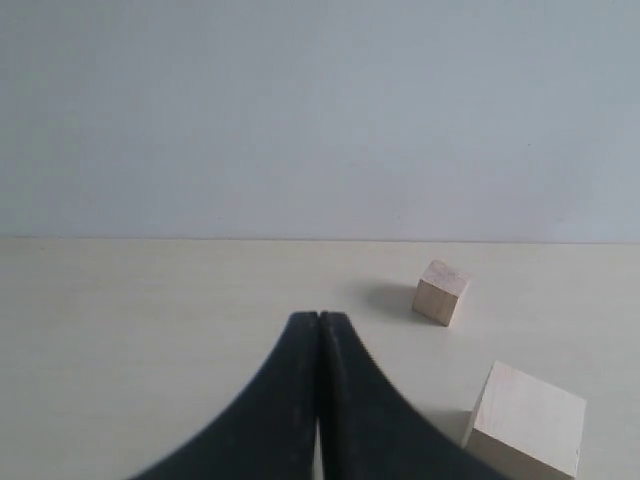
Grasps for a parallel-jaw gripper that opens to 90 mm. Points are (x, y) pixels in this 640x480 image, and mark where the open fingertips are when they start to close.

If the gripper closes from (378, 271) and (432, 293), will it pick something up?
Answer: No

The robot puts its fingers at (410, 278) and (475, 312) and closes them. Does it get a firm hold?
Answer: Yes

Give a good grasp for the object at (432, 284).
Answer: [[413, 283], [469, 309]]

